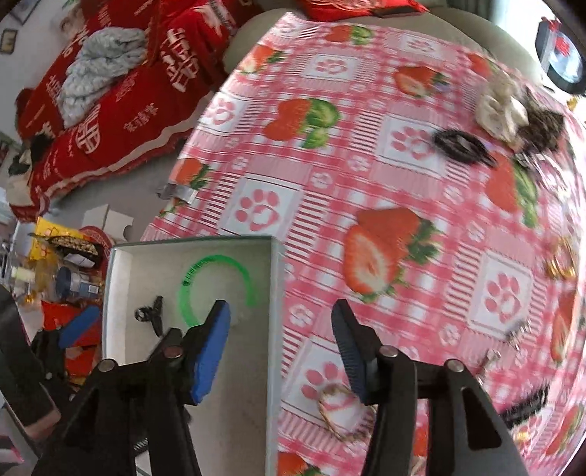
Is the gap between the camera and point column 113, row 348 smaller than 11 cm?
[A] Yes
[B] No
[B] No

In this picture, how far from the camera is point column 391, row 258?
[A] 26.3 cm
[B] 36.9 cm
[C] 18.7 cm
[C] 18.7 cm

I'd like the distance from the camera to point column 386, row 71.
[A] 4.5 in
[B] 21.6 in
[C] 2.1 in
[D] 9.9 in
[D] 9.9 in

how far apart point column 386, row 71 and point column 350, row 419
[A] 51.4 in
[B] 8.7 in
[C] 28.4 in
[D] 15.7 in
[D] 15.7 in

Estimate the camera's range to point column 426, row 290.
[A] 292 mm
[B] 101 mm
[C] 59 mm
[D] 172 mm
[D] 172 mm

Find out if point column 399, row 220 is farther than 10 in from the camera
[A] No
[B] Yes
[A] No

